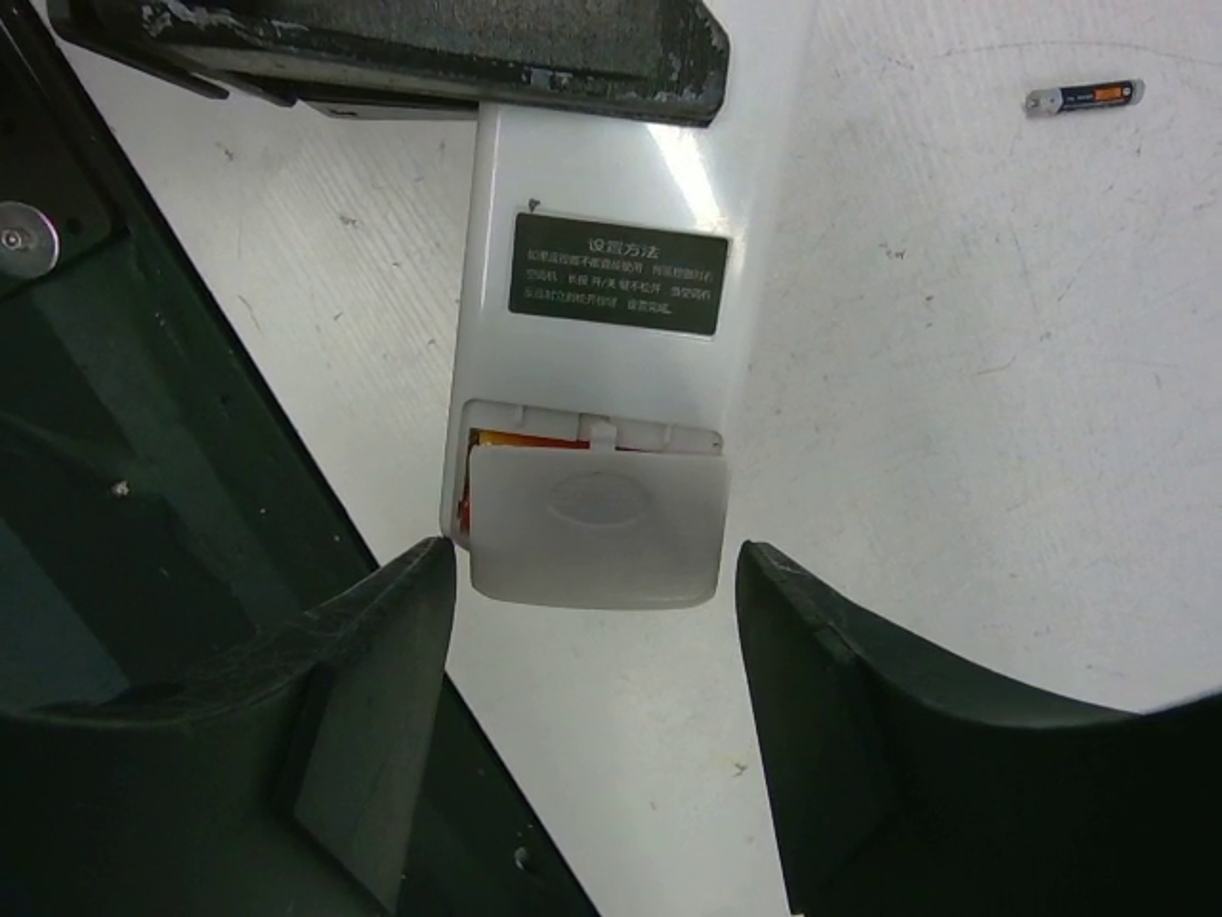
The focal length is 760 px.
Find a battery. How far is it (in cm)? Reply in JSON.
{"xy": [1117, 94], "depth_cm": 29.3}
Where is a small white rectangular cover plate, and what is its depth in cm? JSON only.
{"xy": [575, 530], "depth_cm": 13.8}
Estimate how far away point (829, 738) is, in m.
0.090
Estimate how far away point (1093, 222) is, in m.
0.316
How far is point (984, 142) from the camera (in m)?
0.305
